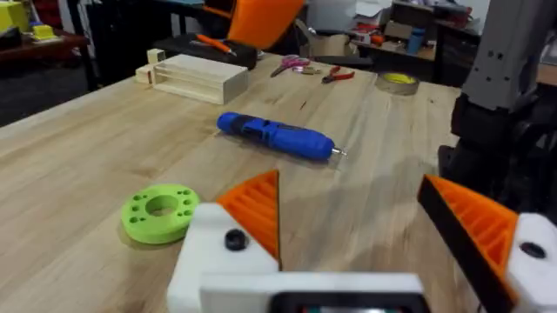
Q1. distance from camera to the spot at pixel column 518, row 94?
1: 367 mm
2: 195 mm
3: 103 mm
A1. 1

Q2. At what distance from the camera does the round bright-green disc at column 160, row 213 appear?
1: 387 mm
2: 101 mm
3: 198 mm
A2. 1

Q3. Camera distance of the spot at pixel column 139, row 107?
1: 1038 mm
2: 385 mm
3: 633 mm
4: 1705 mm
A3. 3

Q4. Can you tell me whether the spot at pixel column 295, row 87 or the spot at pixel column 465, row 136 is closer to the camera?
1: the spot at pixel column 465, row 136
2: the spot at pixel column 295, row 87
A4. 1

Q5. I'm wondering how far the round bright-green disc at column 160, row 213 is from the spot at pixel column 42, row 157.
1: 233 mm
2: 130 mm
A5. 1

